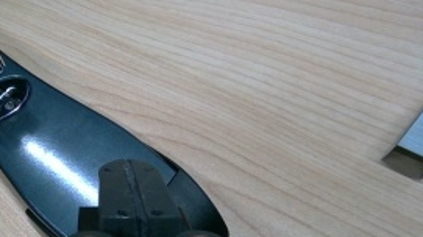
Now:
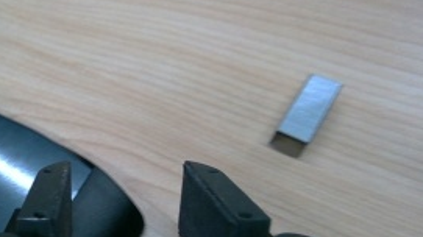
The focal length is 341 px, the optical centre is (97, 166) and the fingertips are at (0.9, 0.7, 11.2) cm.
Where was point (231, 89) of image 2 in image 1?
[335, 95]
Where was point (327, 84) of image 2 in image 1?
out of view
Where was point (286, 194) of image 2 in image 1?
[402, 220]
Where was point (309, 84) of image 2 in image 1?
out of view
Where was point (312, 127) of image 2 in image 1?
out of view
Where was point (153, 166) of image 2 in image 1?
[240, 171]
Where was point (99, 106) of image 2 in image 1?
[180, 103]
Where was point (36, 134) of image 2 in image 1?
[116, 127]
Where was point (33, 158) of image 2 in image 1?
[113, 152]
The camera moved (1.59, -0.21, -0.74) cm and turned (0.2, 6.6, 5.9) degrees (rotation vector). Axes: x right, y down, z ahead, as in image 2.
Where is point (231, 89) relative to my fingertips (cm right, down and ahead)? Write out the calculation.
In image 1: (335, 95)
Lens distortion: small
Without the rotation = (335, 95) rotated by (-0.2, -6.6, -5.9) degrees = (273, 80)
Parallax in x = 273 − 231 = 42 px
Pixels from centre = 273 − 97 = 176 px
Depth = (focal length × move right − pixels from centre × move ahead) / parallax = (341 × 1.59 − 176 × (-0.74)) / 42 = (542.19 − (-130.24)) / 42 = 672.43 / 42 = 16.0 cm
Right of the camera = (x − centre x) × depth / focal length = (231 − 97) × 16.0 / 341 = 6.3 cm
Down from the camera = (y − centre y) × depth / focal length = (89 − 166) × 16.0 / 341 = -3.6 cm
Offset = (right, down, depth) − fingertips = (6.3, -3.6, 16.0) − (0.9, 0.7, 11.2) = (5.4, -4.3, 4.8) cm
Between the fingers? no
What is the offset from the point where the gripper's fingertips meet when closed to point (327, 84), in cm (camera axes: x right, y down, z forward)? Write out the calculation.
In image 1: out of view, so can't triangulate
Depth ≈ 13.8 cm
Right of the camera = (x − centre x) × depth / focal length = (327 − 97) × 13.8 / 341 = 9.3 cm
Down from the camera = (y − centre y) × depth / focal length = (84 − 166) × 13.8 / 341 = -3.3 cm
Offset = (right, down, depth) − fingertips = (9.3, -3.3, 13.8) − (0.9, 0.7, 11.2) = (8.4, -4.0, 2.6) cm
Between the fingers? no
